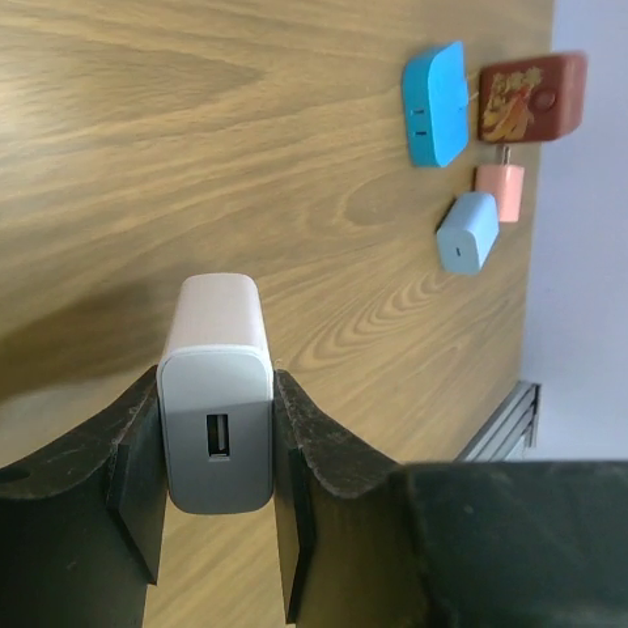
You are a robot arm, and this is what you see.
- Hey, quick question: would the red block at (533, 94) be narrow enough for the gripper if the fingers open to 13 cm?
Options: Yes | No
- Yes
- To bring the red block at (533, 94) to the blue adapter, should the robot move it toward the left or the right side of the image?
Options: right | left
- left
- Compared to the pale blue charger, which way vertically is the red block at (533, 94) in the image, down or up?
Options: up | down
- up
